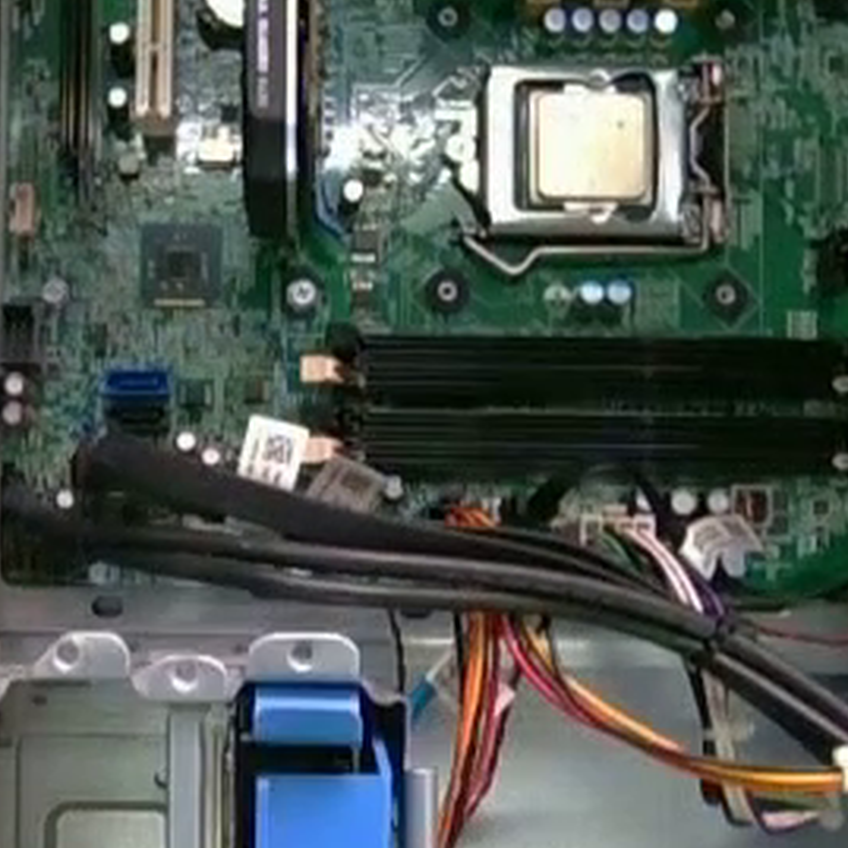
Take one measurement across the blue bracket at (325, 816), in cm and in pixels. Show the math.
Real size: about 2.1 cm
Edge pixels: (253, 816), (392, 816)
Apparent size = 392 - 253 = 139 px
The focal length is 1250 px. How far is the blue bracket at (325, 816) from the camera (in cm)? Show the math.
Distance = focal length * real size / apparent size = 1250 * 2.1 / 139 = 18.9 cm
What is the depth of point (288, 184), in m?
0.27
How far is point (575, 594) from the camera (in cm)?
26.8
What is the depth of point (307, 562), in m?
0.26
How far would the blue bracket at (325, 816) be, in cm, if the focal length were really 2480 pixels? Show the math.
Distance = focal length * real size / apparent size = 2480 * 2.1 / 139 = 37.5 cm
